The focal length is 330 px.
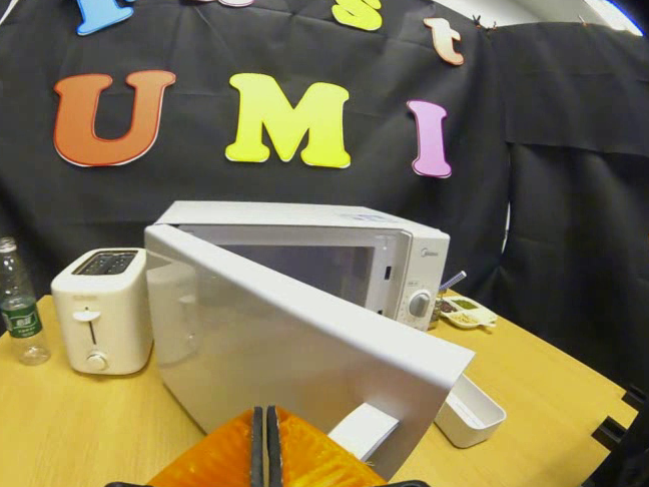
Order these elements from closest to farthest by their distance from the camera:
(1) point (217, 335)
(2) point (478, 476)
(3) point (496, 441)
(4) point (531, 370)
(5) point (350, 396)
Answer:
(5) point (350, 396) < (1) point (217, 335) < (2) point (478, 476) < (3) point (496, 441) < (4) point (531, 370)

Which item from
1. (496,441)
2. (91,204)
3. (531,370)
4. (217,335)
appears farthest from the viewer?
(91,204)

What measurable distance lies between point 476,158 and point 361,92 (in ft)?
1.574

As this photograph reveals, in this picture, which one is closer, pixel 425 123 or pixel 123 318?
pixel 123 318

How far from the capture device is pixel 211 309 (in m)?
0.208

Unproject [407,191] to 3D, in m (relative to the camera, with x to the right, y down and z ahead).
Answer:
(0.260, -0.183, 0.967)

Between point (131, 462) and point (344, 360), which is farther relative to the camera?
point (131, 462)

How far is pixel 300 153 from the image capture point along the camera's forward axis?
2.738 ft

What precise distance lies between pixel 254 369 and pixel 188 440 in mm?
207

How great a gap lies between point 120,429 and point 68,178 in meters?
0.631

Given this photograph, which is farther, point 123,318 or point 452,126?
point 452,126

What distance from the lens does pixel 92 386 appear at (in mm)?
306

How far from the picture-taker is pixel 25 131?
458 mm

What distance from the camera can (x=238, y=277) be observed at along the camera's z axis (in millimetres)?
186

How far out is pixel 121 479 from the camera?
18.0 cm

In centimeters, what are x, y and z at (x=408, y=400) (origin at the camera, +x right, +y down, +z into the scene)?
(3.7, 7.1, 11.4)

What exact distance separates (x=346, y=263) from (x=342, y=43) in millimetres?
803

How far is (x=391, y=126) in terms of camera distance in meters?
0.919

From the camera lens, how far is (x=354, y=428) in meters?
0.114

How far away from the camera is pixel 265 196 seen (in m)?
0.811

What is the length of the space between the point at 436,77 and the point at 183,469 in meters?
1.217

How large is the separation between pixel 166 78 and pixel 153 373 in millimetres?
746

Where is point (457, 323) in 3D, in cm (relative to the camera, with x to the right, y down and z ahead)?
(30.4, 19.3, 65.5)
